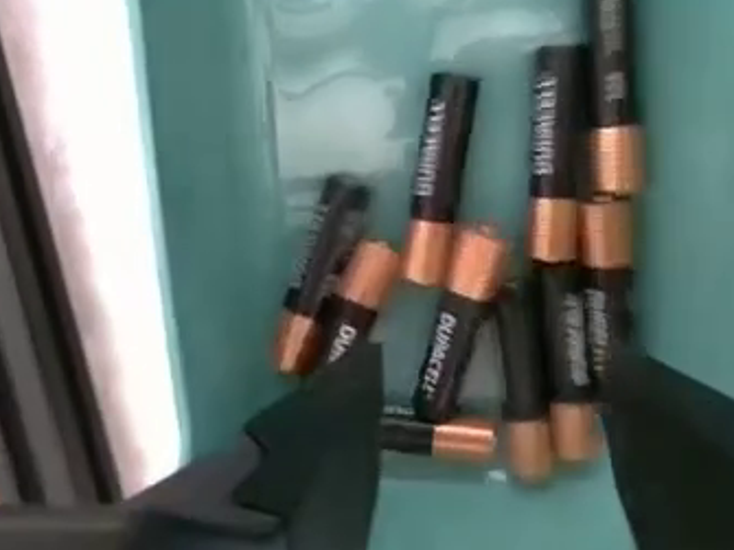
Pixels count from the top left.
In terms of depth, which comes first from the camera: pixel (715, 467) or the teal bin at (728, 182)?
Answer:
pixel (715, 467)
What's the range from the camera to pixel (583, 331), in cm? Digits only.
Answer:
14.9
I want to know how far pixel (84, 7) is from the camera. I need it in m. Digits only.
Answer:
0.158
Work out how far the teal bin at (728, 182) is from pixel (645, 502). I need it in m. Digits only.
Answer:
0.097
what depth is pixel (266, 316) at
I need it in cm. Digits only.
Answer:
16.0
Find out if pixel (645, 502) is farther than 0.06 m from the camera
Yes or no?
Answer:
Yes
